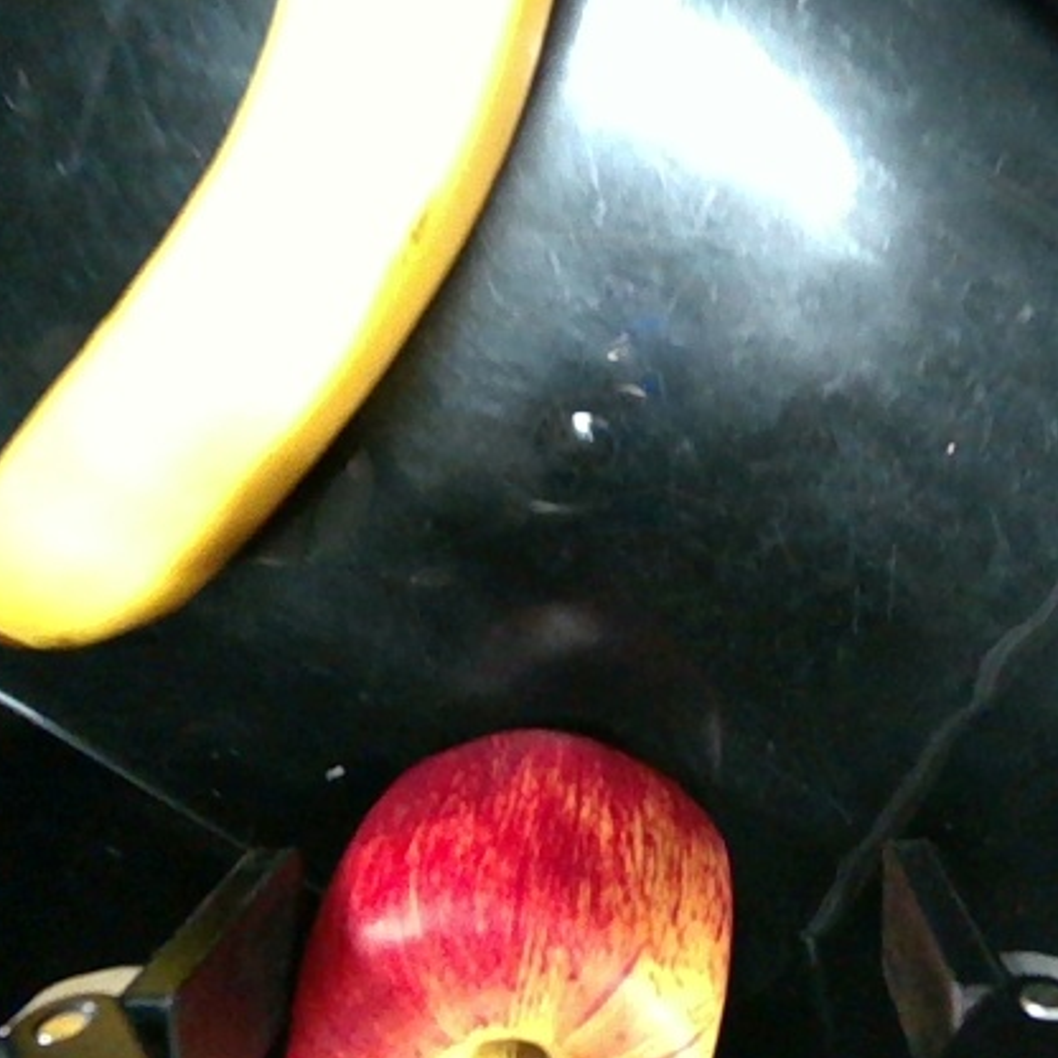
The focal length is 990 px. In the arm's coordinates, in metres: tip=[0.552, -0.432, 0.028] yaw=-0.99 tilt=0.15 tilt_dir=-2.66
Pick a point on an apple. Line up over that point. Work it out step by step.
Apple: at (512, 916)
Where the gripper would land: (599, 866)
Error right in the image ≈ -0.010 m
Error up in the image ≈ 0.008 m (as if seen from straight overhead; perspective puts the point's pixel below the landing spot)
Image right, in the arm's axes = (cos(yaw), sin(yaw)) = (cos(-0.99), sin(-0.99)) = (0.549, -0.836)
Image up, in the arm's axes = (-sin(yaw), cos(yaw)) = (0.836, 0.549)
Move = error right · image right + error up · image up = -0.010 · (0.549, -0.836) + 0.008 · (0.836, 0.549) = (0.001, 0.013) m
Goal = tip + move = (0.552, -0.432) + (0.001, 0.013) = (0.553, -0.419) m
Length of the move = √(0.001² + 0.013²) = 0.013 m
Lined up already (within 0.02 m)? 0.013 < 0.02, so yes
